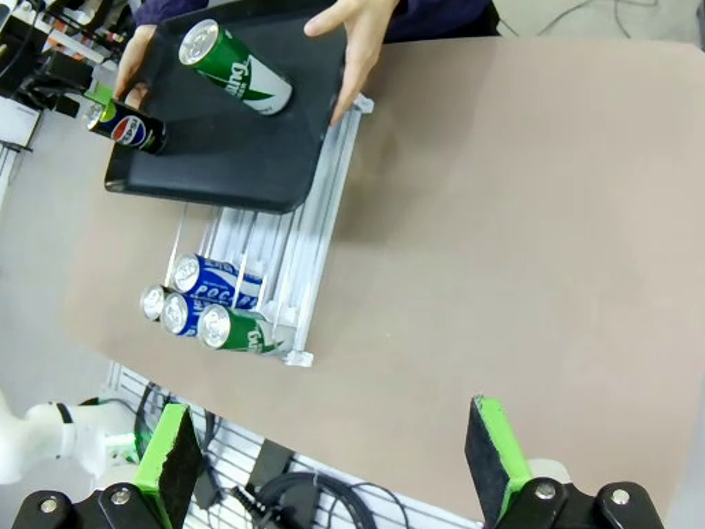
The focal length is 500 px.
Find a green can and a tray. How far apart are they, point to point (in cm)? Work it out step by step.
Green can: pixel (230, 330), depth ≈ 54.8 cm
Tray: pixel (230, 155), depth ≈ 58.9 cm
Gap in the image plane ≈ 20.5 cm
Depth gap = 58.9 − 54.8 = 4.1 cm
Distance = √(gap in the image plane² + depth gap²) = √(20.5² + 4.1²) = 20.9 cm
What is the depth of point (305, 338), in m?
0.659
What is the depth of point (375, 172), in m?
0.659
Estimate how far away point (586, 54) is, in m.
0.539
